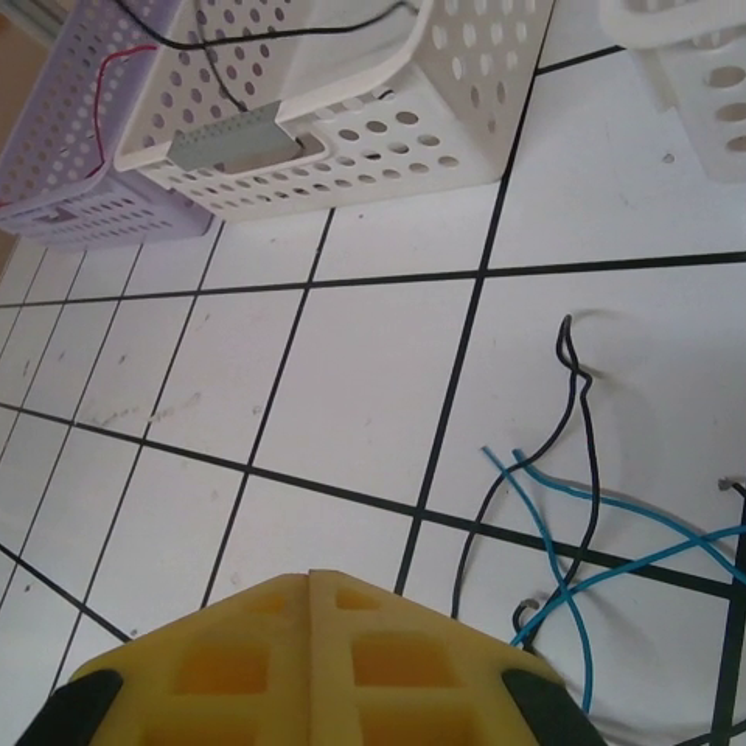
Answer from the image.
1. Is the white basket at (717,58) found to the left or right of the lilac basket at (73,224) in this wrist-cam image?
right
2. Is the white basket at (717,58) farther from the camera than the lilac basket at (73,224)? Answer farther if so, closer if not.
closer
